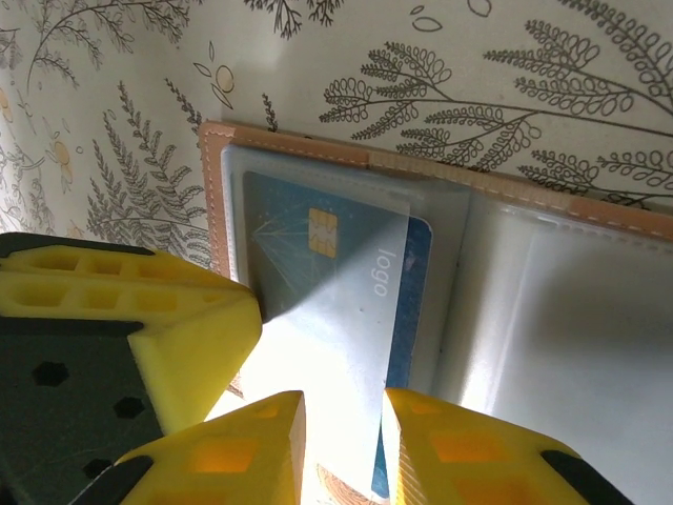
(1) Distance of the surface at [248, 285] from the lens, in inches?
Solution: 4.9 in
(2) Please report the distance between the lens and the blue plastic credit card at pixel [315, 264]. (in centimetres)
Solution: 10.2 cm
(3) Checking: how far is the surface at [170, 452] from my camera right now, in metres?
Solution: 0.064 m
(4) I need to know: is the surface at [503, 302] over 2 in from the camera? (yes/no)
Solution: yes
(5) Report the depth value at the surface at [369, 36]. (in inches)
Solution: 3.5 in
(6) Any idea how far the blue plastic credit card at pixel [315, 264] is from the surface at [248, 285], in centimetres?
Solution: 3.2 cm
